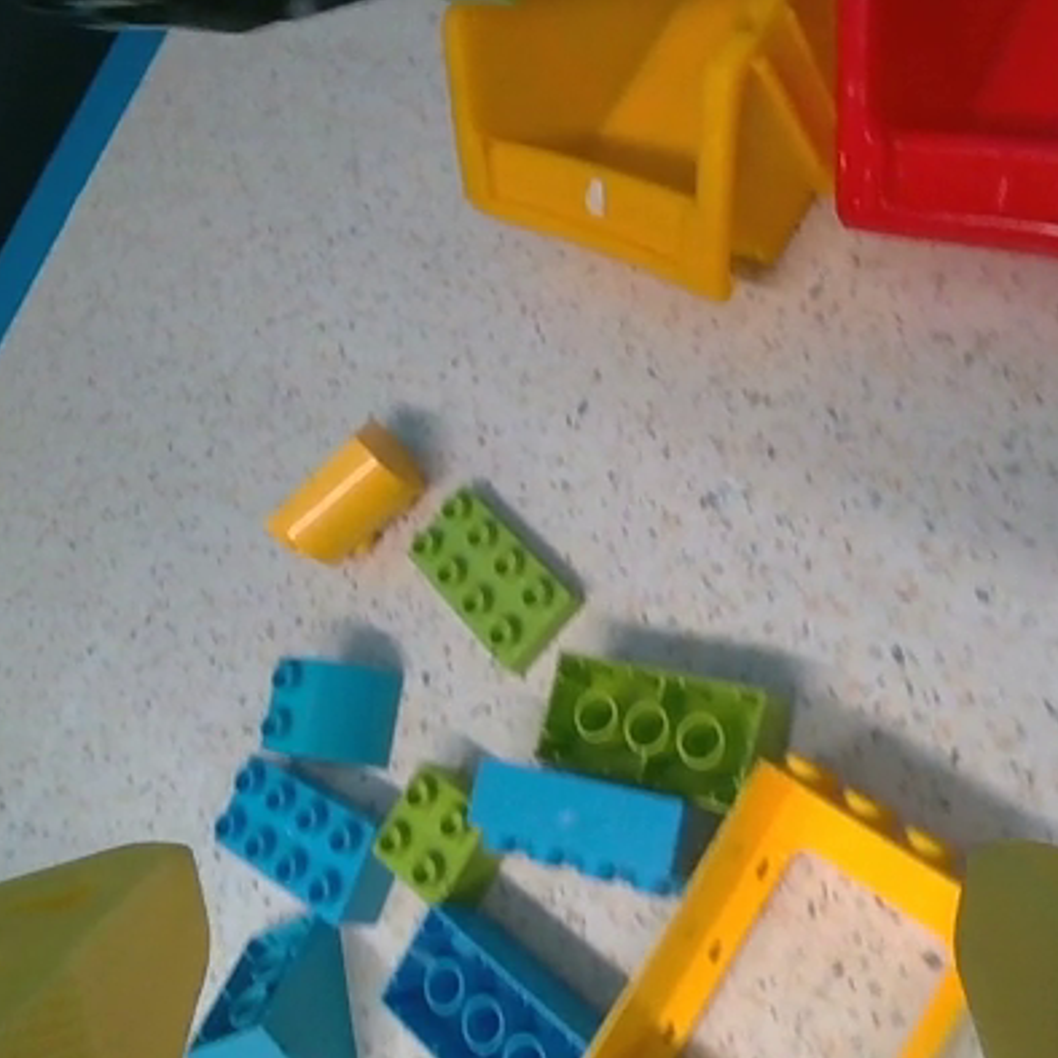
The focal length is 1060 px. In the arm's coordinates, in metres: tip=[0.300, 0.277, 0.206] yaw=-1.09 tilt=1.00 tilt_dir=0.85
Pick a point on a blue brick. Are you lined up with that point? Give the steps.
Blue brick: at (508, 1029)
Going straight down, the gripper lands at: (982, 956)
Gap right in the picture: about -0.117 m
Gap up in the picture: about -0.015 m
Picture right, in the arm's axes = (cos(yaw), sin(yaw)) = (cos(-1.09), sin(-1.09)) = (0.462, -0.887)
Picture up, in the arm's axes = (-sin(yaw), cos(yaw)) = (0.887, 0.462)
Move = gap right * picture right + gap up * picture up = -0.117 * (0.462, -0.887) + (-0.015) * (0.887, 0.462) = (-0.067, 0.097) m
Target = tip + move = (0.300, 0.277) + (-0.067, 0.097) = (0.233, 0.374) m
Length of the move = sqrt((-0.067)^2 + 0.097^2) = 0.118 m
Lined up (within 0.02 m)? 0.118 >= 0.02, so no
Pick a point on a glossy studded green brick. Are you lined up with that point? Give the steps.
Glossy studded green brick: at (514, 602)
Going straight down, the gripper lands at: (982, 956)
Gap right in the picture: about -0.123 m
Gap up in the picture: about 0.107 m
Picture right, in the arm's axes = (cos(yaw), sin(yaw)) = (cos(-1.09), sin(-1.09)) = (0.462, -0.887)
Picture up, in the arm's axes = (-sin(yaw), cos(yaw)) = (0.887, 0.462)
Move = gap right * picture right + gap up * picture up = -0.123 * (0.462, -0.887) + 0.107 * (0.887, 0.462) = (0.038, 0.159) m
Target = tip + move = (0.300, 0.277) + (0.038, 0.159) = (0.338, 0.436) m
Length of the move = sqrt(0.038^2 + 0.159^2) = 0.163 m
Lined up (within 0.02 m)? 0.163 >= 0.02, so no
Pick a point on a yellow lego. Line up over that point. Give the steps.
Yellow lego: at (371, 482)
Going straight down, the gripper lands at: (982, 956)
Gap right in the picture: about -0.169 m
Gap up in the picture: about 0.152 m
Picture right, in the arm's axes = (cos(yaw), sin(yaw)) = (cos(-1.09), sin(-1.09)) = (0.462, -0.887)
Picture up, in the arm's axes = (-sin(yaw), cos(yaw)) = (0.887, 0.462)
Move = gap right * picture right + gap up * picture up = -0.169 * (0.462, -0.887) + 0.152 * (0.887, 0.462) = (0.057, 0.220) m
Target = tip + move = (0.300, 0.277) + (0.057, 0.220) = (0.357, 0.497) m
Length of the move = sqrt(0.057^2 + 0.220^2) = 0.227 m
Already lined up (within 0.02 m)? 0.227 >= 0.02, so no
